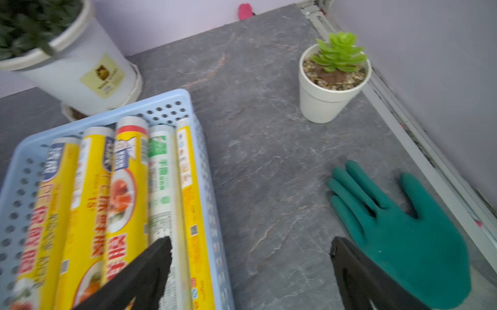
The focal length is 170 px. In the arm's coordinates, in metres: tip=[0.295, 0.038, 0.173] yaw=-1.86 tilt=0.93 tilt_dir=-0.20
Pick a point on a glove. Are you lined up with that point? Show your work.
Glove: pixel (403, 236)
Spot straight below the gripper: (262, 247)
Gap right in the image ≈ 0.170 m
Gap up in the image ≈ 0.014 m
Image right, in the arm's axes = (cos(yaw), sin(yaw)) = (cos(-1.86), sin(-1.86)) = (-0.285, -0.958)
Image up, in the arm's axes = (-sin(yaw), cos(yaw)) = (0.958, -0.285)
Move = gap right × image right + gap up × image up = 0.170 × (-0.285, -0.958) + 0.014 × (0.958, -0.285) = (-0.035, -0.167) m
New position = tip + move = (0.295, 0.038) + (-0.035, -0.167) = (0.260, -0.129) m
Distance to move = √((-0.035)² + (-0.167)²) = 0.171 m
Lined up (within 0.02 m)? 0.171 ≥ 0.02, so no
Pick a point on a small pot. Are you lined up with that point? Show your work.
Small pot: pixel (328, 96)
Spot straight below the gripper: (262, 247)
Gap right in the image ≈ 0.094 m
Gap up in the image ≈ 0.170 m
Image right, in the arm's axes = (cos(yaw), sin(yaw)) = (cos(-1.86), sin(-1.86)) = (-0.285, -0.958)
Image up, in the arm's axes = (-sin(yaw), cos(yaw)) = (0.958, -0.285)
Move = gap right × image right + gap up × image up = 0.094 × (-0.285, -0.958) + 0.170 × (0.958, -0.285) = (0.136, -0.139) m
New position = tip + move = (0.295, 0.038) + (0.136, -0.139) = (0.431, -0.101) m
Distance to move = √(0.136² + (-0.139)²) = 0.194 m
Lined up (within 0.02 m)? 0.194 ≥ 0.02, so no
